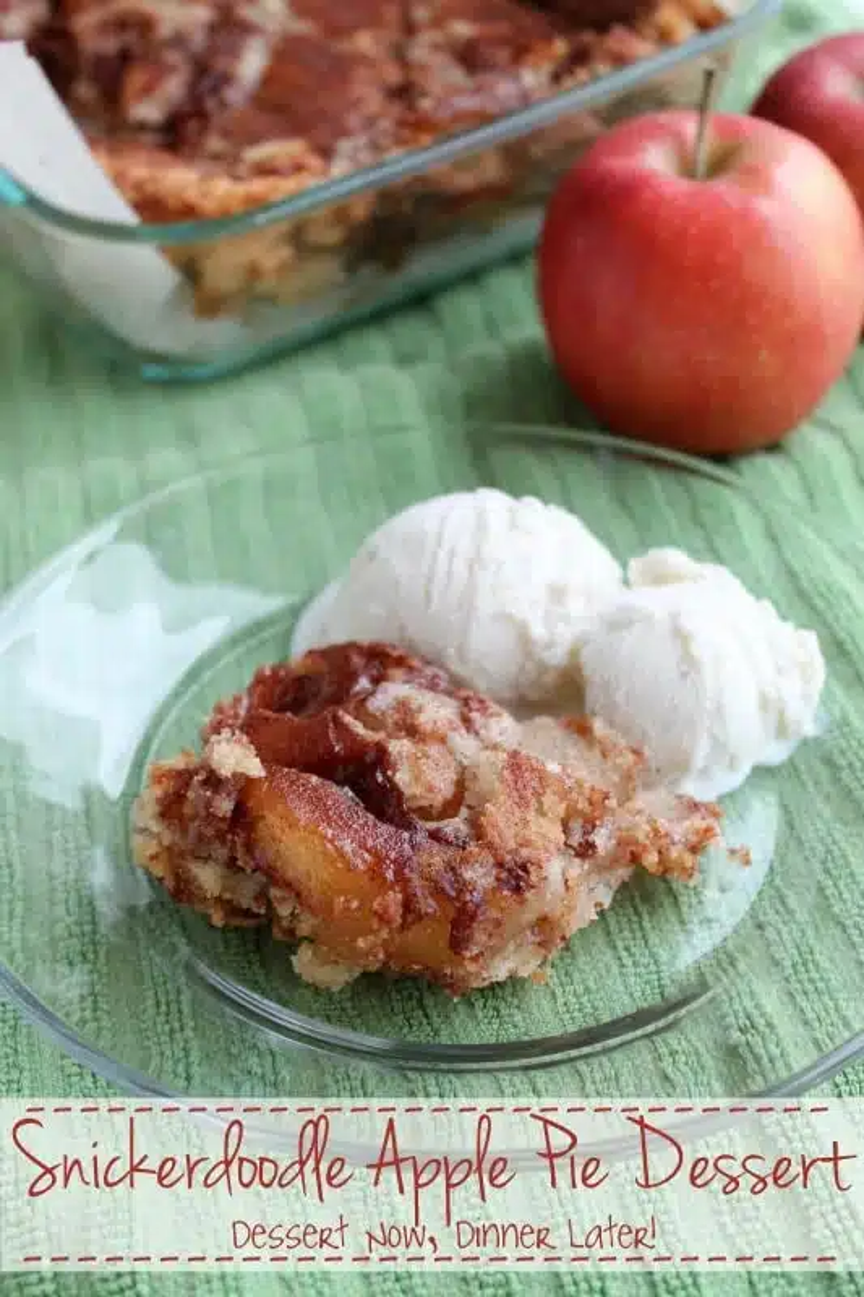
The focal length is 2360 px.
Q1. depth from camera for the scoop of vanilla ice cream near (474,590)
A1. 17.8 in, roughly.

Q2. depth from camera for the apple stem near (704,122)
A2. About 20.8 in.

Q3. From this vantage point, how far off is the spot at (115,1108)?
A3. 15.6 in, roughly.

